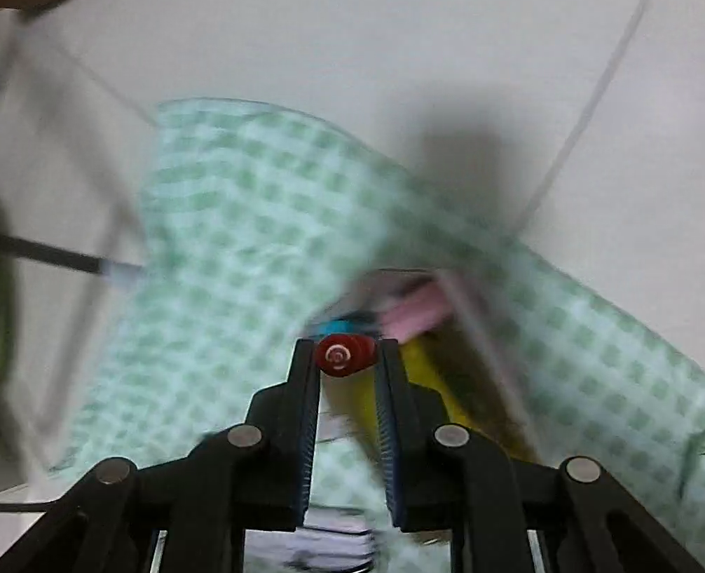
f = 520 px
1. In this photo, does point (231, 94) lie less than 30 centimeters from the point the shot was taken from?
yes
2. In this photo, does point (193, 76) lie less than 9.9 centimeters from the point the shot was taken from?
no
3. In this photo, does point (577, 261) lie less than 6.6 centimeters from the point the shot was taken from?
no
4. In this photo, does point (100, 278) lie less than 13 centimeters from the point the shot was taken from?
no
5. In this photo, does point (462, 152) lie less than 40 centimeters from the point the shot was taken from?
yes
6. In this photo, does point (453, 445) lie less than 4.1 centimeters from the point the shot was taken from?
no
